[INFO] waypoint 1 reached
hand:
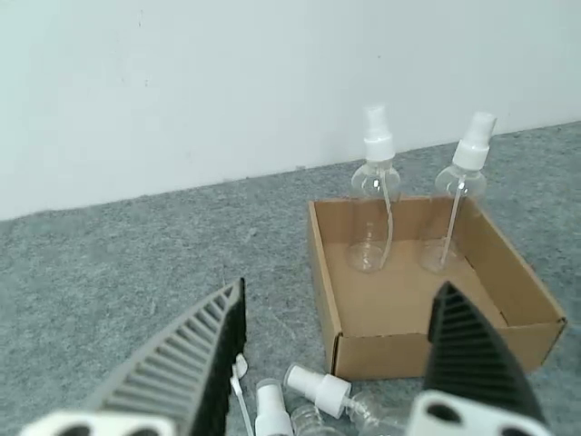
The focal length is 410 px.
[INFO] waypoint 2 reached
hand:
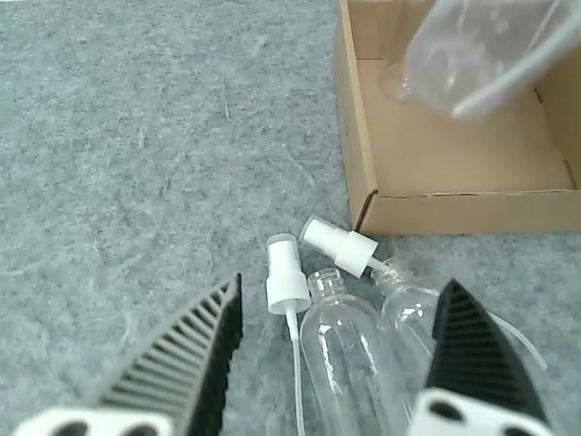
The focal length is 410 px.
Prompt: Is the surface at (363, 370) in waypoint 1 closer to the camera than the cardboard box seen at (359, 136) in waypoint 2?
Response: Nope

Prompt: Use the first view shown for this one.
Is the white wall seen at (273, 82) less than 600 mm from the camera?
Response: Yep

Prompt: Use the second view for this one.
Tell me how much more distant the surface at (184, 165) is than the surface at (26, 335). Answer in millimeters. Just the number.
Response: 51

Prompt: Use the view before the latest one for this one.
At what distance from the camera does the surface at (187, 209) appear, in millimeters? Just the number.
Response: 465

